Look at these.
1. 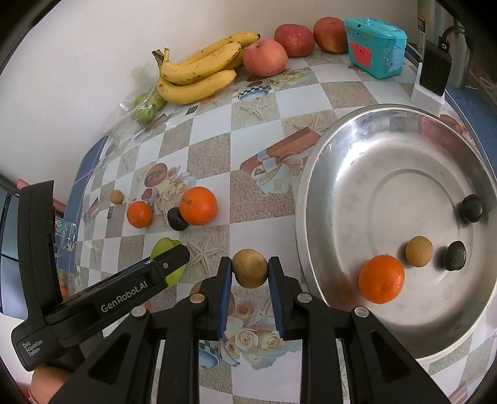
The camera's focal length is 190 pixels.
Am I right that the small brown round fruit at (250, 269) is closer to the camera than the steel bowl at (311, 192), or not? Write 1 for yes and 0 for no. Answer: 1
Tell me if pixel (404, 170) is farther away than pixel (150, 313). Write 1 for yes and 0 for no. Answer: 1
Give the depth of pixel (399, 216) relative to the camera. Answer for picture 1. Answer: 13.1 centimeters
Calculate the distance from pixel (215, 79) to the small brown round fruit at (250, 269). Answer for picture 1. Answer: 30.0 centimeters
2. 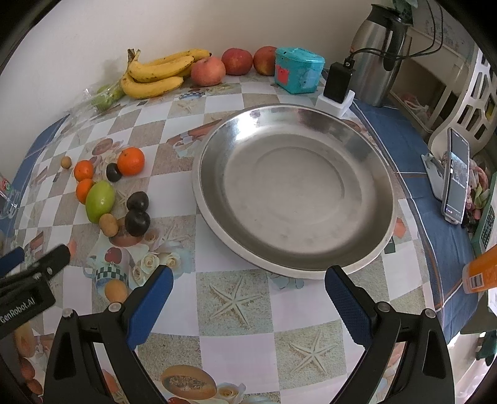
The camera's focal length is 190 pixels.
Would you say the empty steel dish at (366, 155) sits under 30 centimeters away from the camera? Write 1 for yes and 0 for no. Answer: 1
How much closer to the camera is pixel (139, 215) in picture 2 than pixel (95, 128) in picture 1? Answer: 28.7 centimeters
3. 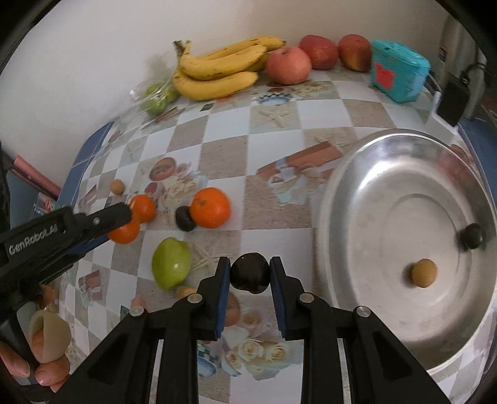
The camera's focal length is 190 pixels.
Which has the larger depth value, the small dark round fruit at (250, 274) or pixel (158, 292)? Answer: Pixel (158, 292)
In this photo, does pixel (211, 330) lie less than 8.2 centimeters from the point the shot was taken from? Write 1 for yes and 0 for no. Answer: 1
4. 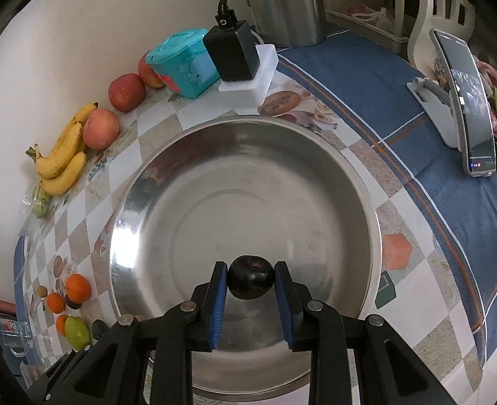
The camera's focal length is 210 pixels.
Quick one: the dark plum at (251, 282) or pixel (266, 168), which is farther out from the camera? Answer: Pixel (266, 168)
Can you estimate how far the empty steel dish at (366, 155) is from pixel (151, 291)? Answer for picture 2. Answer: 27.3 centimeters
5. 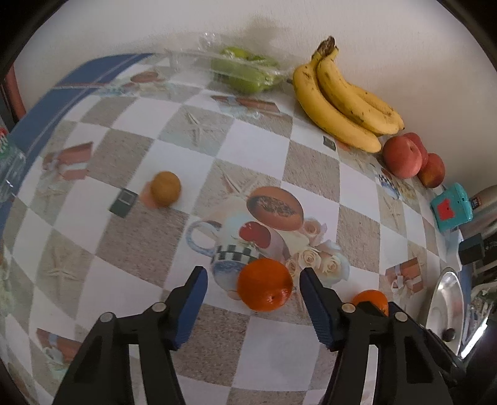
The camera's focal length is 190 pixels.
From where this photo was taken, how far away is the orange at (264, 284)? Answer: 11.1 centimeters
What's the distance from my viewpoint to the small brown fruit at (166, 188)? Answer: 12.8 centimeters
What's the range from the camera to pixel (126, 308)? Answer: 10.6 centimeters
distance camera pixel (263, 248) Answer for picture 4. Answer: 16.2 centimeters
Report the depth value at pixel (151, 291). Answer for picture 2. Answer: 7.9 centimeters
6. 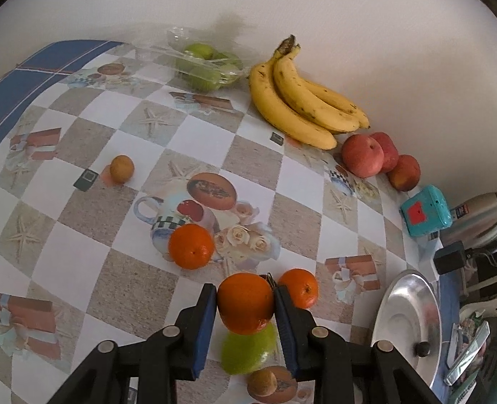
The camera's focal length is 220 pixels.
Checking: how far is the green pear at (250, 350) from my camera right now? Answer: 13.3 centimeters
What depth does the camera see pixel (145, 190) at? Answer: 19.9 centimeters
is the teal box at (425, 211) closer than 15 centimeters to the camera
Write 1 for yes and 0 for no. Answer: 0
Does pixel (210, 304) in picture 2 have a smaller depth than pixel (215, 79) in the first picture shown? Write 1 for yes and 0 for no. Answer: 1
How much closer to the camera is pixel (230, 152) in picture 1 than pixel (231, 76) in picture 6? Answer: 5.7 centimeters
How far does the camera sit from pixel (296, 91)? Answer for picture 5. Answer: 21.4 centimeters
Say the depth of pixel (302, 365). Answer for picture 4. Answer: 10.0 centimeters
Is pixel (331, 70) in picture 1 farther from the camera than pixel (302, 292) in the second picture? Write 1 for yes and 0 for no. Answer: 1
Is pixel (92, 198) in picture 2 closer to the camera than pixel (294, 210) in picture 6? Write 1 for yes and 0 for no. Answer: 1
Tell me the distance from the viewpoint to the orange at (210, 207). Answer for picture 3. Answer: 16.8 centimeters
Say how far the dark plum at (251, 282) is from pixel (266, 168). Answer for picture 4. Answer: 10.8 centimeters
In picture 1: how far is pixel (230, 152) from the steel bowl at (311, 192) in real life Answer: 12.1 centimeters
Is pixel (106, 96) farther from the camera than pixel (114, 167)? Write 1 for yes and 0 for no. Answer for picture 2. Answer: 1
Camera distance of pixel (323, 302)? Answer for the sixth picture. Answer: 20.9 centimeters
